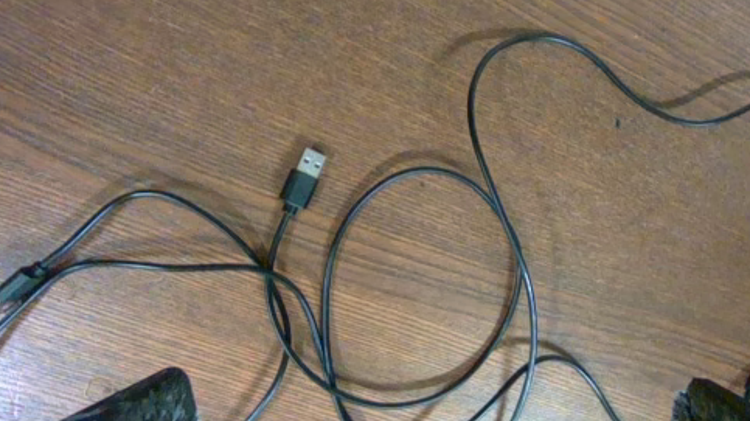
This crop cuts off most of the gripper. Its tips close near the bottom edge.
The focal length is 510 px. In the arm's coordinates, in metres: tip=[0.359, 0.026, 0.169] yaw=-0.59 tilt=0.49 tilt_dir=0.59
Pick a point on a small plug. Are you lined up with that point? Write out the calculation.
Small plug: pixel (20, 285)
Where the gripper would land: (379, 283)
Gap right in the image ≈ -0.169 m
Gap up in the image ≈ 0.002 m
Image right, in the arm's axes = (cos(yaw), sin(yaw)) = (cos(-0.59), sin(-0.59)) = (0.831, -0.556)
Image up, in the arm's axes = (-sin(yaw), cos(yaw)) = (0.556, 0.831)
Move = gap right × image right + gap up × image up = -0.169 × (0.831, -0.556) + 0.002 × (0.556, 0.831) = (-0.139, 0.096) m
New position = tip + move = (0.359, 0.026) + (-0.139, 0.096) = (0.220, 0.122) m
Length of the move = √((-0.139)² + 0.096²) = 0.169 m
Lined up (within 0.02 m)? 0.169 ≥ 0.02, so no
